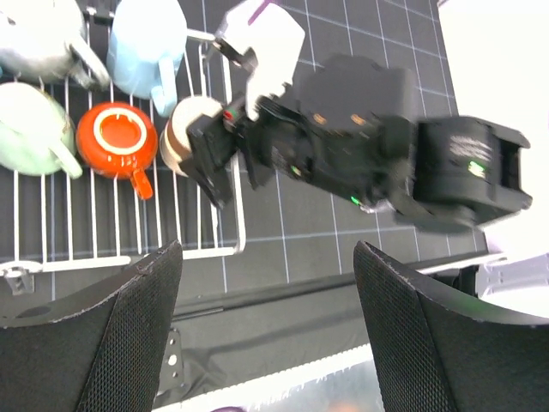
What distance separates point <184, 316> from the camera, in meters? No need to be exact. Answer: Approx. 0.45 meters.
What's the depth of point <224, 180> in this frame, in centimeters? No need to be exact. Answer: Approx. 31 centimeters.
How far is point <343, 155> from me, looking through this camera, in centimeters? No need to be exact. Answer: Approx. 22 centimeters.
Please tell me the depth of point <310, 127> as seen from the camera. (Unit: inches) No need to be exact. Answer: Approx. 8 inches.
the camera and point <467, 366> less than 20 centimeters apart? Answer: Yep.
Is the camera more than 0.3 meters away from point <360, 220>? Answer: Yep.
